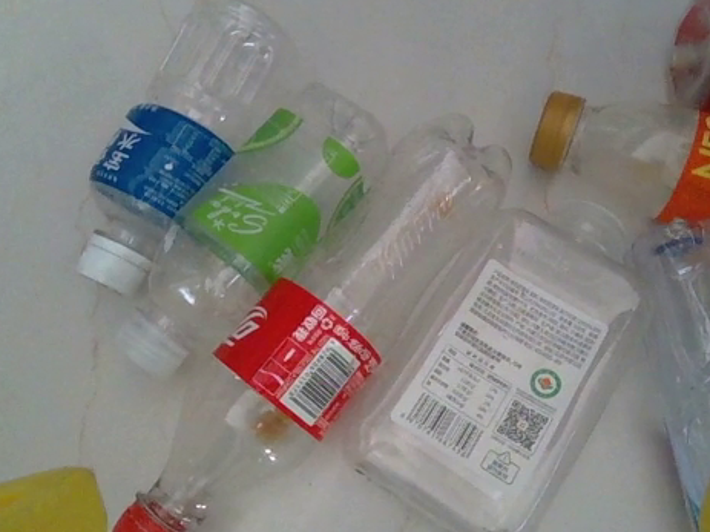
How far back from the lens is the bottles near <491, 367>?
roughly 9.9 inches
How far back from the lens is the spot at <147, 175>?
roughly 11.4 inches
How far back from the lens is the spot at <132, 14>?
roughly 15.9 inches
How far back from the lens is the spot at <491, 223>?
roughly 11.2 inches
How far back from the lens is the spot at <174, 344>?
roughly 11.0 inches
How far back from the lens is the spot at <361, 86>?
roughly 14.6 inches
